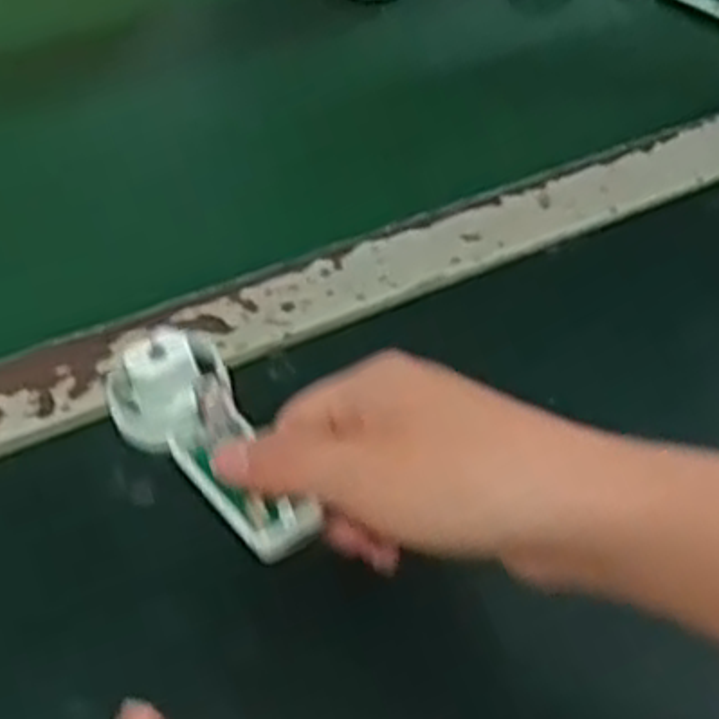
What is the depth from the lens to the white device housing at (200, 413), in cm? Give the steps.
Opposite edges: (137, 338), (280, 561)
True size across the line of sight ≈ 8.3 cm
Size in pixels = √((280 - 137)² + (561 - 338)²) = 265 px
Focal length ≈ 1230 px
Depth = focal length · true size / size in pixels = 1230 · 8.3 / 265 = 38.5 cm
